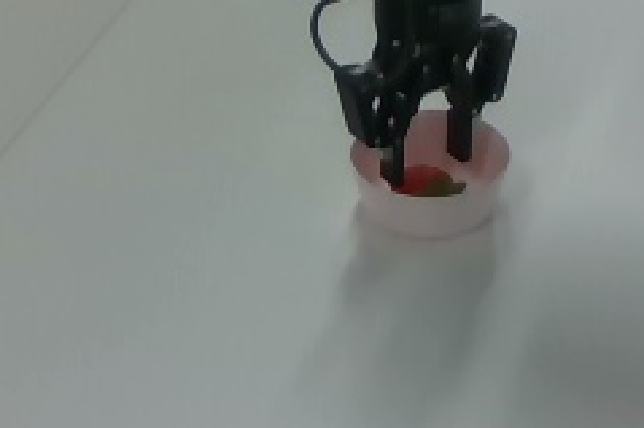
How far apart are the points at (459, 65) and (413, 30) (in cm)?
6.0
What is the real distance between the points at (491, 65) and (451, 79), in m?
0.04
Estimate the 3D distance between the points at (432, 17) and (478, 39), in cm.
7.3
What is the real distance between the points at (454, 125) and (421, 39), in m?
0.12
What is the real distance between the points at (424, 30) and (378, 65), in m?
0.04
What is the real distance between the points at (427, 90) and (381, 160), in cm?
6.1
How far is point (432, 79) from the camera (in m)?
1.15
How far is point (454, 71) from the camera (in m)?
1.15
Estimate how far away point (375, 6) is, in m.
1.12
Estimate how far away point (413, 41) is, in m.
1.10
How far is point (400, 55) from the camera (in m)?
1.12
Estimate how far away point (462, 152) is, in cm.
120.4
